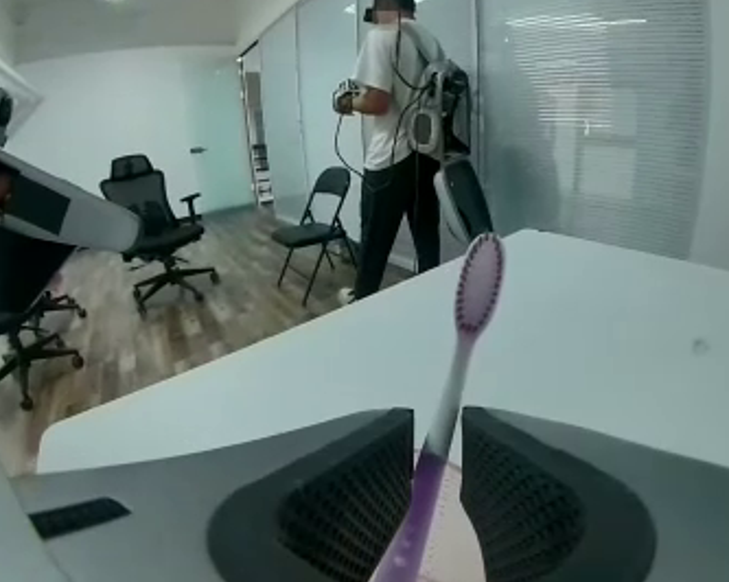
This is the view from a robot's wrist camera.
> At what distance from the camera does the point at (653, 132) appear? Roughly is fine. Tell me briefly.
That's 0.9 m.
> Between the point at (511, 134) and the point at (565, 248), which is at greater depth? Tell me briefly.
The point at (511, 134) is further.
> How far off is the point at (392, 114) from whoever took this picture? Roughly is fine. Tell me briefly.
Its depth is about 1.3 m.
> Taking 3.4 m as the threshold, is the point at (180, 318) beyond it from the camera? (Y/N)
N.
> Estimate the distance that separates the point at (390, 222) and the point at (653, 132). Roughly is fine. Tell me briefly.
Just about 1.2 m.
